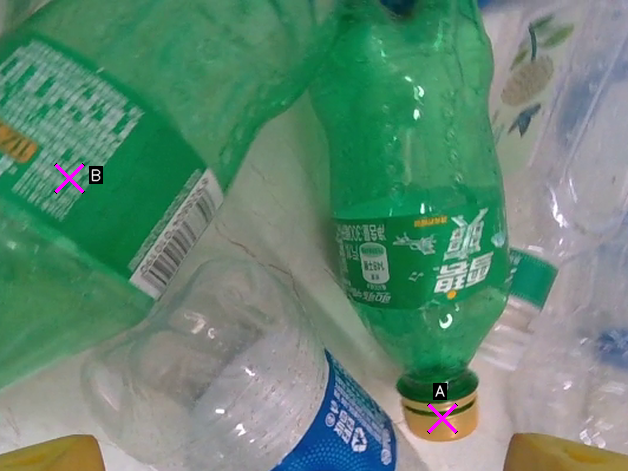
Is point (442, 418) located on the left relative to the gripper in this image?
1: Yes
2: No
2
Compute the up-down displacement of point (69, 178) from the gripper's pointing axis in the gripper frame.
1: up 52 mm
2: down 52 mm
1
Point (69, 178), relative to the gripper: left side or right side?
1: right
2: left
2
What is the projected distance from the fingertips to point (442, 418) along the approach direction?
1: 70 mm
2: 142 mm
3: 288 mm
1
